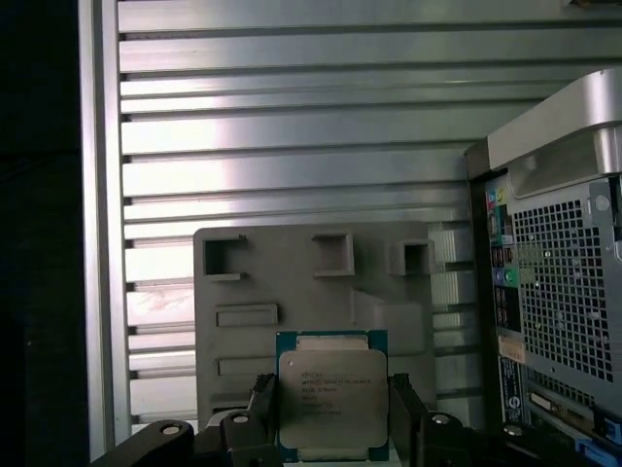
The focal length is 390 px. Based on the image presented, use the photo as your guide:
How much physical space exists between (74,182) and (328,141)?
1075mm

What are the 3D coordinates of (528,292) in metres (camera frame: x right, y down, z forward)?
(0.174, 0.043, 0.304)

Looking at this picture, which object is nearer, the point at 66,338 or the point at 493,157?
the point at 493,157

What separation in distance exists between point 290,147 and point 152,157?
13.0cm

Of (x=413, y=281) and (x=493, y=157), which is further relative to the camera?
(x=413, y=281)

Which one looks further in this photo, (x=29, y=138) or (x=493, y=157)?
(x=29, y=138)

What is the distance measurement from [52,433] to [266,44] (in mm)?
1301

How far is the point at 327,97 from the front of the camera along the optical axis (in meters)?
0.372

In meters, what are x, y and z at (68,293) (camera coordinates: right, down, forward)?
(-0.728, 0.164, 1.151)

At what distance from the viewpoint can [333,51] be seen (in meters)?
0.374

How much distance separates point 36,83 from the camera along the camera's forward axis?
1.143m

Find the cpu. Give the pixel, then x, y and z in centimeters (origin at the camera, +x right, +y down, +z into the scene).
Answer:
(330, 394), at (0.8, 6.1, 14.9)

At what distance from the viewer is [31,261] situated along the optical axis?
45.32 inches

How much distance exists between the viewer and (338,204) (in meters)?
0.367

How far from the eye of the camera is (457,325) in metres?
0.365

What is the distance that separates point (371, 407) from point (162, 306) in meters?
0.259

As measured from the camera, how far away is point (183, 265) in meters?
0.356

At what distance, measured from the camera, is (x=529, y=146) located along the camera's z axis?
26.4cm
